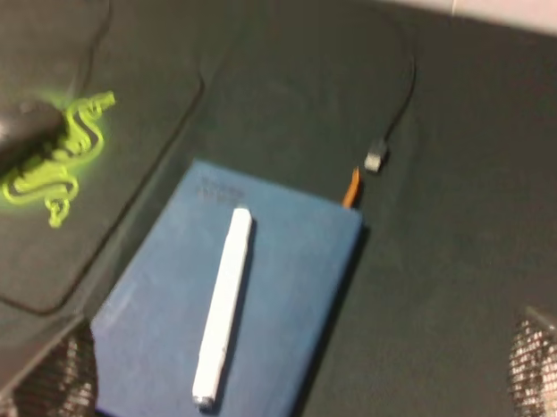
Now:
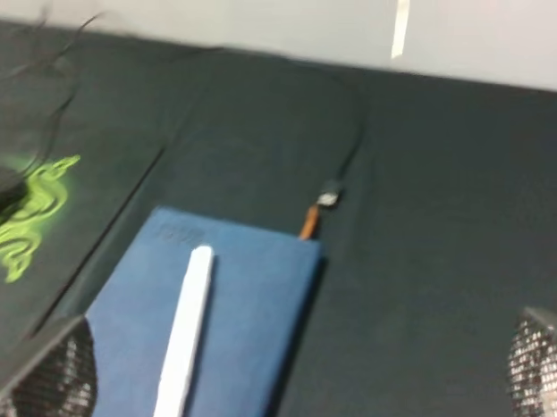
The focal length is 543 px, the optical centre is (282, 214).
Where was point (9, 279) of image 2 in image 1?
[50, 224]
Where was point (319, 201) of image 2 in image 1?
[364, 163]
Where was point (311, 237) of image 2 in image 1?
[353, 205]
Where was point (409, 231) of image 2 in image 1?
[457, 204]
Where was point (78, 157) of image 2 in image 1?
[111, 94]
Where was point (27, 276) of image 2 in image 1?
[67, 223]
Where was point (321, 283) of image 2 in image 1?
[360, 254]
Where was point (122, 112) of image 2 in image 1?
[160, 45]
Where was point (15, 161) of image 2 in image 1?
[52, 94]
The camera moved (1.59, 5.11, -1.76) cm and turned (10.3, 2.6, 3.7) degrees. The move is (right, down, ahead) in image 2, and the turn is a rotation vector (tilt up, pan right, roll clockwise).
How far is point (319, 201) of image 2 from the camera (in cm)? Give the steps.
Match in image 1: (364, 163)
Lens distortion: small
Corrected for the turn = (364, 163) rotated by (-10.3, -2.6, -3.7) degrees = (339, 256)
Disparity in y = 256 − 201 = 55 px
Pixels from centre = 256 − 214 = 42 px
Depth = (focal length × move down − pixels from centre × move ahead) / disparity = (543 × 5.11 − 42 × (-1.76)) / 55 = (2774.73 − (-73.92)) / 55 = 2848.65 / 55 = 51.8 cm
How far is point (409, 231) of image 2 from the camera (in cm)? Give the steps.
Match in image 1: (457, 204)
Lens distortion: small
Corrected for the turn = (457, 204) rotated by (-10.3, -2.6, -3.7) degrees = (434, 291)
Disparity in y = 291 − 231 = 60 px
Pixels from centre = 291 − 214 = 77 px
Depth = (focal length × move down − pixels from centre × move ahead) / disparity = (543 × 5.11 − 77 × (-1.76)) / 60 = (2774.73 − (-135.52)) / 60 = 2910.25 / 60 = 48.5 cm
